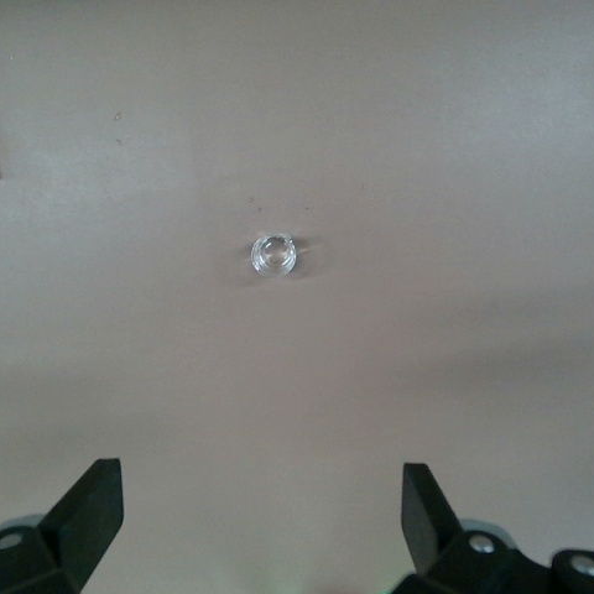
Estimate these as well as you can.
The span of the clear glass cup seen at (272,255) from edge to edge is 5 cm.
